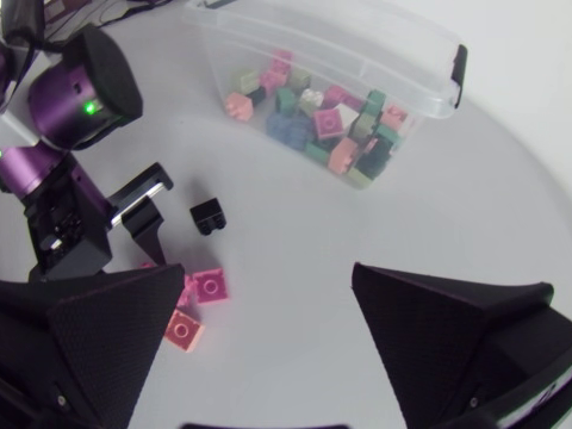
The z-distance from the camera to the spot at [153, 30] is 52 cm.
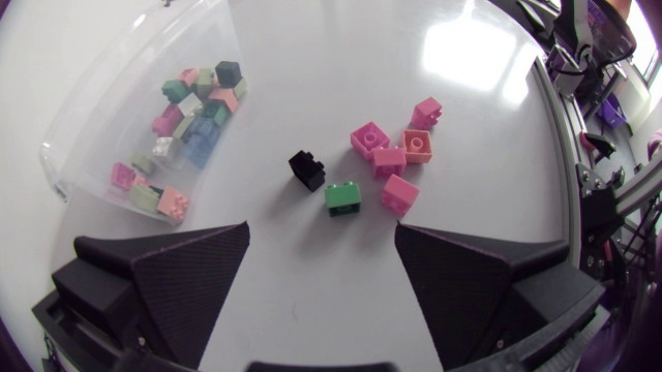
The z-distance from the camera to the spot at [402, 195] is 21 cm.
